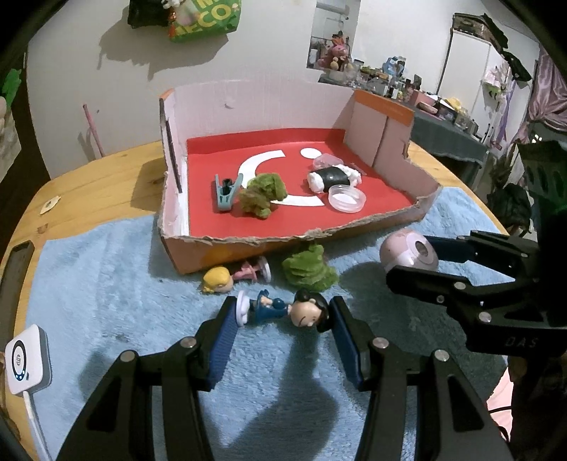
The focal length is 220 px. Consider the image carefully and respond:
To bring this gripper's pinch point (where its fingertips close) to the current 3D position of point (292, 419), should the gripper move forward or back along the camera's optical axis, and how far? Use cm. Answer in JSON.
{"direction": "back", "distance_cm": 3.0}

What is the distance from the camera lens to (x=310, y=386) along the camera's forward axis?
4.54 inches

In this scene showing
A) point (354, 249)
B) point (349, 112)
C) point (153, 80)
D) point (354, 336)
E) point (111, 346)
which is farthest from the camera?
point (153, 80)

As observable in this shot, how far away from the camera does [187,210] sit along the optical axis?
0.206 m

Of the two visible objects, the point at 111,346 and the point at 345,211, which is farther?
the point at 345,211

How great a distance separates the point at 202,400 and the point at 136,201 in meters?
0.231

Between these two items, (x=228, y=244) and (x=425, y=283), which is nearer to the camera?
(x=425, y=283)

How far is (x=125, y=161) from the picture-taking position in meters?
0.288

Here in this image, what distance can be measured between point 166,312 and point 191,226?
85mm

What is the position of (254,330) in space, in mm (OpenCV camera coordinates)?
(-19, 58, 138)

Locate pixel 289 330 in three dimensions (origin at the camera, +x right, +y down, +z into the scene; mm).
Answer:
(4, 58, 140)

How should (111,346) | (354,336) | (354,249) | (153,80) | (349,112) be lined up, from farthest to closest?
1. (153,80)
2. (349,112)
3. (354,249)
4. (111,346)
5. (354,336)

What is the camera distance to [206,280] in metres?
0.143

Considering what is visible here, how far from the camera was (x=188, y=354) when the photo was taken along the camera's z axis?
2.62 inches

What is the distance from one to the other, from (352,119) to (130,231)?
0.362 meters

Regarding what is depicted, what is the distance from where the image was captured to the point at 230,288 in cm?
15.0

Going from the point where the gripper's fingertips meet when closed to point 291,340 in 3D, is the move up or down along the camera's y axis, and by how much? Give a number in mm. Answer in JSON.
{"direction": "down", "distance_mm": 29}

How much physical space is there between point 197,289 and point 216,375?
94 millimetres

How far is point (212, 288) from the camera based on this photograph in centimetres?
14.4

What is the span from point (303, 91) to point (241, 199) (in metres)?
0.209

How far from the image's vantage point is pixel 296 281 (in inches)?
5.86

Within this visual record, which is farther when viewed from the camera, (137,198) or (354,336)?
(137,198)

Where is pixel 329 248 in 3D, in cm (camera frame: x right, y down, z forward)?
(4.0, 0.4, 18.8)

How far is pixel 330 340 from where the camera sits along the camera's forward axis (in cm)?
13.7

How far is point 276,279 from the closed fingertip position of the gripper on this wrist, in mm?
34

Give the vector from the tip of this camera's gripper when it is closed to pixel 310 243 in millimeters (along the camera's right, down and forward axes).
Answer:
(19, -36, 20)

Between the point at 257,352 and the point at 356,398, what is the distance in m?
0.074
